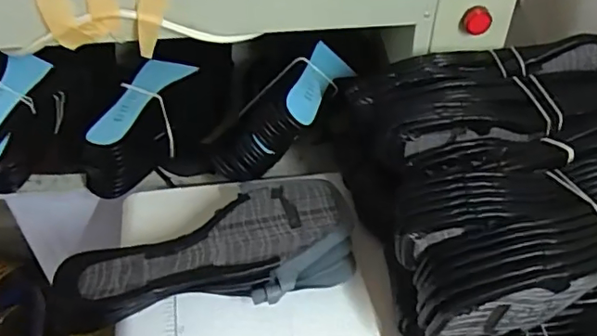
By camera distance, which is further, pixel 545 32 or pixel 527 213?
pixel 545 32

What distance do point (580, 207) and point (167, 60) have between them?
1.718 ft

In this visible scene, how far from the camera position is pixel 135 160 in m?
0.72

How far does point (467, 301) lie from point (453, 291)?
1.4 cm

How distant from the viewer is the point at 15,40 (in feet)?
1.82

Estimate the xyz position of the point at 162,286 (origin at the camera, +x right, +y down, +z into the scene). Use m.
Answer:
(-0.122, 0.106, 0.505)

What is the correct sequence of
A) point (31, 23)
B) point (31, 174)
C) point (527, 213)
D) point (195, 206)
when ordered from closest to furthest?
1. point (527, 213)
2. point (31, 23)
3. point (195, 206)
4. point (31, 174)

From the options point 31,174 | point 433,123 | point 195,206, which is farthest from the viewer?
point 31,174

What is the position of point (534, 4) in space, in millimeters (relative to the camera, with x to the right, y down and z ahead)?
(293, -203, 697)

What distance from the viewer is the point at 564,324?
1.561 feet

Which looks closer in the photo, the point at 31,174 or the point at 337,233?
the point at 337,233

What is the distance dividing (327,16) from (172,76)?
0.769 ft

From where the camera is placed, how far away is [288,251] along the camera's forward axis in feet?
1.76

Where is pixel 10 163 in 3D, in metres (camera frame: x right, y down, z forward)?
(-0.344, -0.005, 0.671)

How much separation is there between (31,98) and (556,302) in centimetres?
58.0

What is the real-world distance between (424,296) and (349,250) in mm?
121

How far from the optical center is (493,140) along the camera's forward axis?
1.653ft

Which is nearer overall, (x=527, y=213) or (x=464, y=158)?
(x=527, y=213)

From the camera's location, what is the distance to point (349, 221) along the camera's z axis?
566mm

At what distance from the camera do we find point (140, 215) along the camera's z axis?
2.078 ft

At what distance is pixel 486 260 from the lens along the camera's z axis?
1.380 ft

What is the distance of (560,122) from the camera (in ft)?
1.74
